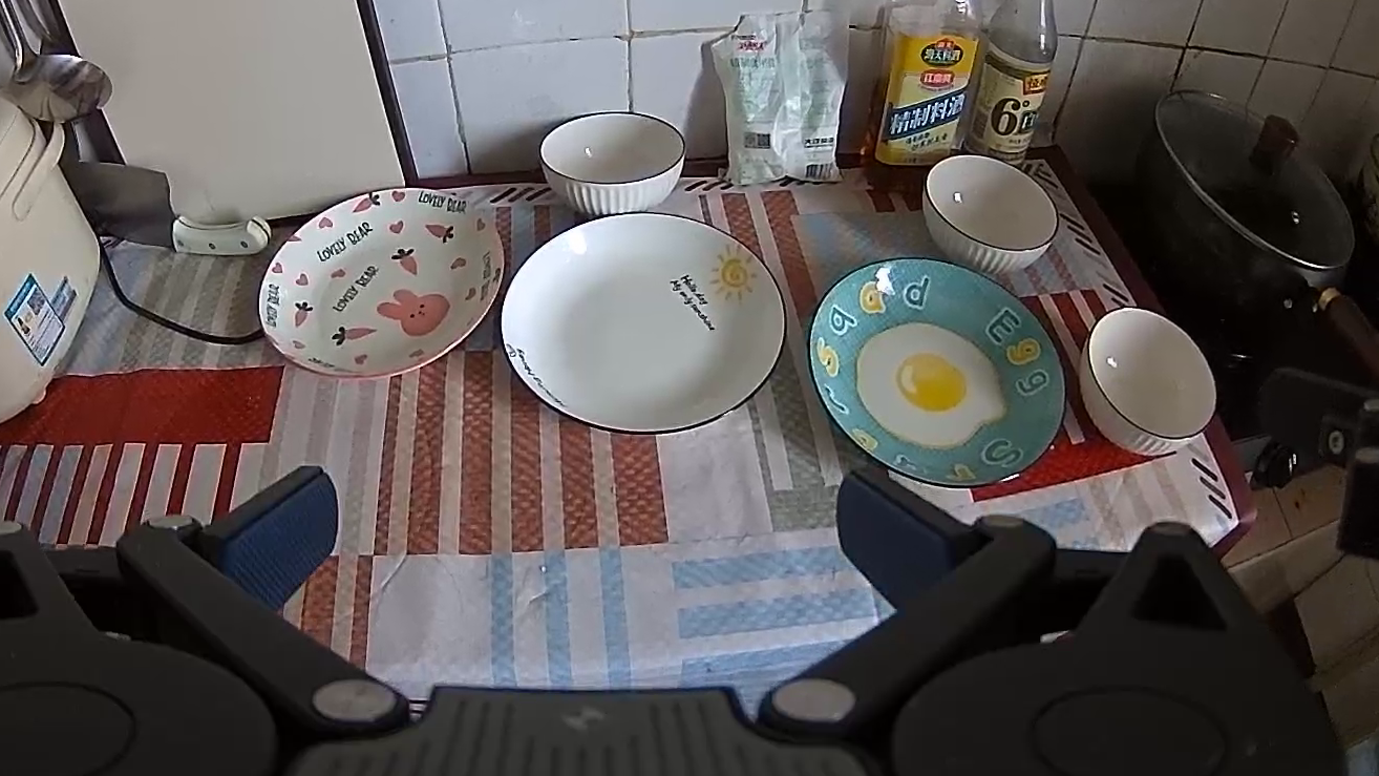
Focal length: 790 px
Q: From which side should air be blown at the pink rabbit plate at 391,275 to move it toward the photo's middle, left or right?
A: left
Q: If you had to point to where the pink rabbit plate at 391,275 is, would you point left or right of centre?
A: left
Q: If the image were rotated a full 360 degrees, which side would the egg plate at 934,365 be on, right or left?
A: right
